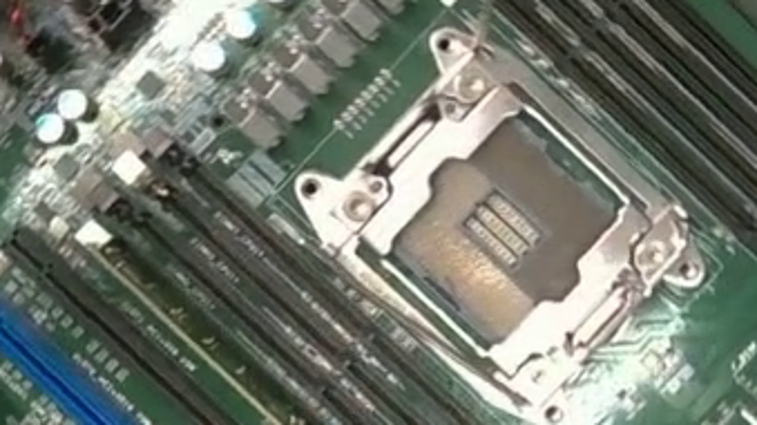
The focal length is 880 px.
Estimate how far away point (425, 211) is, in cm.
24.9
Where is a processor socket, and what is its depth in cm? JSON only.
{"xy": [494, 222], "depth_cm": 25.0}
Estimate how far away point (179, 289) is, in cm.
25.3
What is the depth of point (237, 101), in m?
0.251
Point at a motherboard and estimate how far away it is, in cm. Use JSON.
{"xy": [420, 168], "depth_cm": 24.6}
